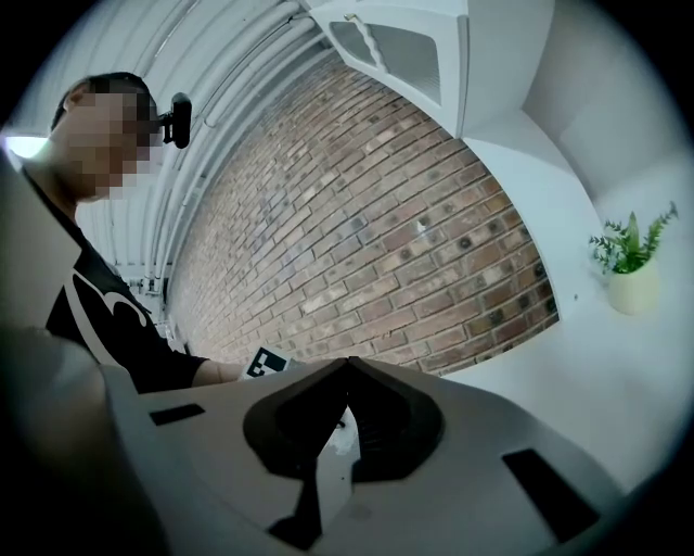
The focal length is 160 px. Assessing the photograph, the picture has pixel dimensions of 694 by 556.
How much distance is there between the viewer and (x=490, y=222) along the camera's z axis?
1.229 ft

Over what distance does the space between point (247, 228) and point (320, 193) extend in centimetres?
50.1

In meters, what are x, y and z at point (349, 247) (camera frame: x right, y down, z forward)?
(0.003, -0.104, 0.566)

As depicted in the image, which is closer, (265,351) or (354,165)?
(265,351)

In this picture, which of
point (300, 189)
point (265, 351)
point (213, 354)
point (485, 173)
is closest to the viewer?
point (265, 351)

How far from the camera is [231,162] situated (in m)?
0.94

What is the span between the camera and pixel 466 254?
412 millimetres

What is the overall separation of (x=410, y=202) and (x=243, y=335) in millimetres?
1109

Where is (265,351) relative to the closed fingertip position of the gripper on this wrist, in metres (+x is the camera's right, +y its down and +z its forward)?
(-0.131, 0.070, 0.135)

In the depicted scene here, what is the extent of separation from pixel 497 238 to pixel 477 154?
0.771 ft

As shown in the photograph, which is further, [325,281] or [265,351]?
[325,281]

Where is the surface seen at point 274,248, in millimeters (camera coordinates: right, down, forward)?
(-346, -134, 724)

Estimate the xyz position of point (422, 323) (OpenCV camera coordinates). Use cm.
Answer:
(22.7, 14.2, 47.3)

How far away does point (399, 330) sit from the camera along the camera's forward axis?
504mm

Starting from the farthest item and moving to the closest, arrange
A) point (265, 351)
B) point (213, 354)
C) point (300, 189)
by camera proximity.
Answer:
point (213, 354) > point (300, 189) > point (265, 351)

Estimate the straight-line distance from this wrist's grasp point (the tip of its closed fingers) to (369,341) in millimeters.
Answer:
482

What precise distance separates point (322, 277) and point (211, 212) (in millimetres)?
1210

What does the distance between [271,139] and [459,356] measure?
4.426ft

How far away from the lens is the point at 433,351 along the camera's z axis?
1.505ft

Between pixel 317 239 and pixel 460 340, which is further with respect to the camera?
pixel 317 239

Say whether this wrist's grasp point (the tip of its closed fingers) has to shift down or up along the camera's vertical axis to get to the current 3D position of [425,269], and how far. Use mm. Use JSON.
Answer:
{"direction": "up", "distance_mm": 74}

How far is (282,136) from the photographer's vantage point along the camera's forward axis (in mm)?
702

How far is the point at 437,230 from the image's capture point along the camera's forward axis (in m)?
0.44

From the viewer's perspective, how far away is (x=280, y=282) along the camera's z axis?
2.349 feet

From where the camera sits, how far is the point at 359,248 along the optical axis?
21.69 inches

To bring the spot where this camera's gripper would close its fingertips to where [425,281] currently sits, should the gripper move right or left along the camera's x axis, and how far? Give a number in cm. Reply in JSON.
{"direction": "right", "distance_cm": 23.7}

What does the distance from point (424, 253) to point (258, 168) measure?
984mm
